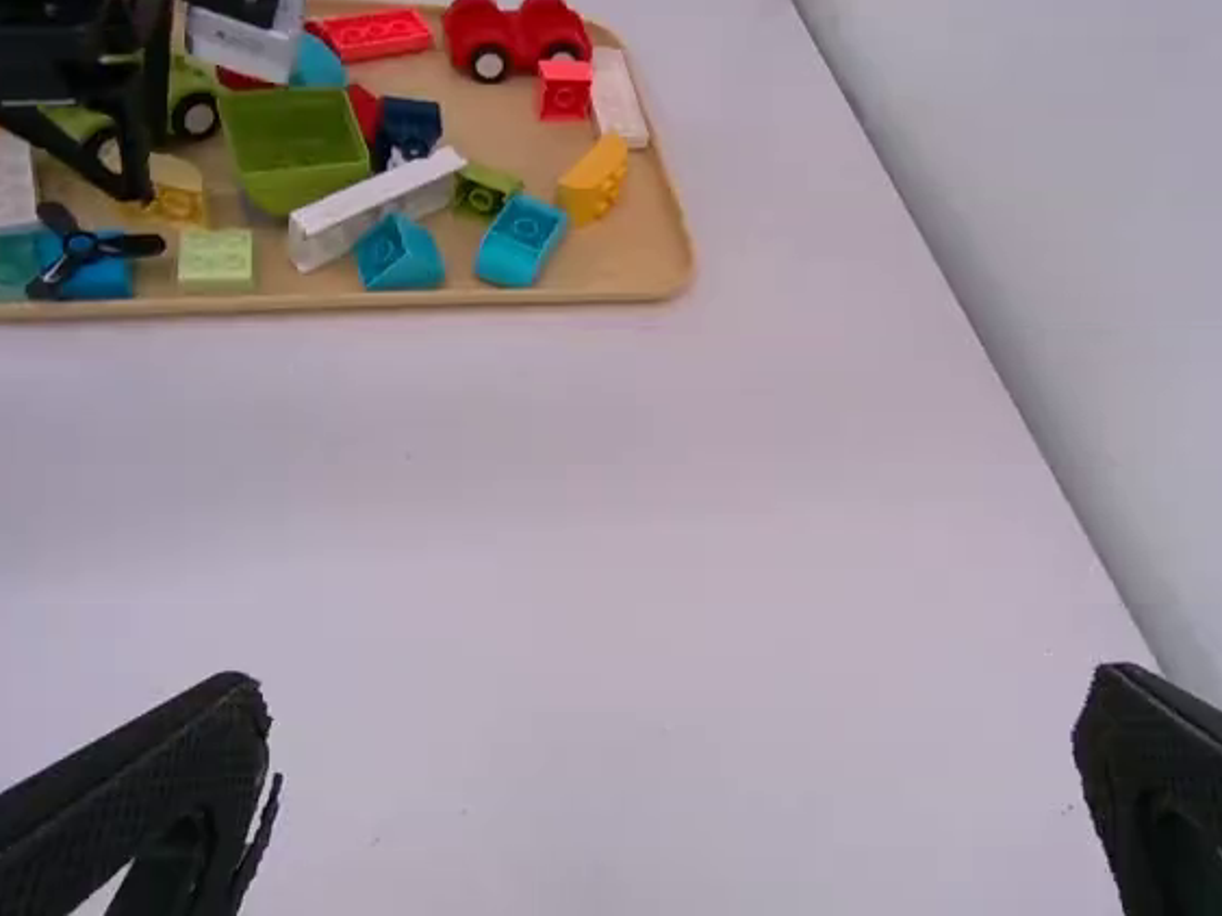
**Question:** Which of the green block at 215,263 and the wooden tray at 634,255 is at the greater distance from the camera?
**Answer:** The wooden tray.

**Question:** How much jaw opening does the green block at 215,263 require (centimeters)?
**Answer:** Approx. 3.3 centimeters.

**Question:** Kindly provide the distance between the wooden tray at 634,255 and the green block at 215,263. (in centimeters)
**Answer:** Approx. 22.0 centimeters.

